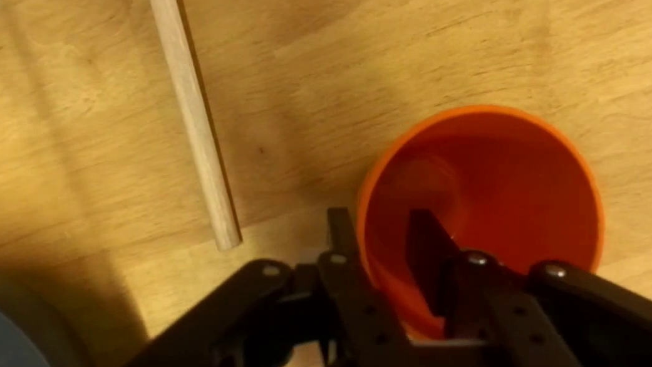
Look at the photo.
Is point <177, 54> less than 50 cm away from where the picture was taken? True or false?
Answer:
true
